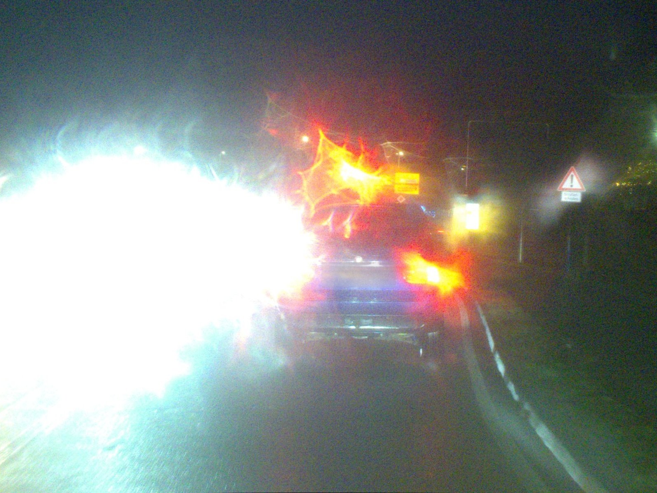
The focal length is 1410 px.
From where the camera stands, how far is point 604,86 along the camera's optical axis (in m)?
41.9

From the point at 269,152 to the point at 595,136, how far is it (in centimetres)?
2961

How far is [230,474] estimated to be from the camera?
8.30m

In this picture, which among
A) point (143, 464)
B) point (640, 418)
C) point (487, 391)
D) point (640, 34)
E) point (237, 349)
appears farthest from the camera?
point (640, 34)

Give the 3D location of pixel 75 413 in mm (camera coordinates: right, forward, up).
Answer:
(-1981, 11028, -1302)

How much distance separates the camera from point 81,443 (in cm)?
954

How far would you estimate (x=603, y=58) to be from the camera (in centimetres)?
4179

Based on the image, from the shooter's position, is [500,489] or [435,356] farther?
[435,356]

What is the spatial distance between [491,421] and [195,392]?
2.83 metres

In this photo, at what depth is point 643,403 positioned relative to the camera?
10979mm

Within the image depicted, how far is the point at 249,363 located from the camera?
13962 millimetres

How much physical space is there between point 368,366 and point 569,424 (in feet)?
13.3

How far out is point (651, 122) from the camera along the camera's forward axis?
4165 centimetres

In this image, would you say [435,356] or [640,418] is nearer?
[640,418]

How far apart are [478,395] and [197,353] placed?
4.22 m

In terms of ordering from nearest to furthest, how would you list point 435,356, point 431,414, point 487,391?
point 431,414 → point 487,391 → point 435,356

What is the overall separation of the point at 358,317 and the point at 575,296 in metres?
29.4

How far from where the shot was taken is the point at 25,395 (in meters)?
11.9

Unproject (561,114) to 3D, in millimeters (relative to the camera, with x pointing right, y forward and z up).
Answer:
(6965, 42177, 3930)

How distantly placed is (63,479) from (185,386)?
4299mm

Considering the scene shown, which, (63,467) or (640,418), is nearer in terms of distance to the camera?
(63,467)

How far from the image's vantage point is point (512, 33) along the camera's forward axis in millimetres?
42080

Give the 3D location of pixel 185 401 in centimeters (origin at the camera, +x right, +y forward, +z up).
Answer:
(-118, 1163, -127)
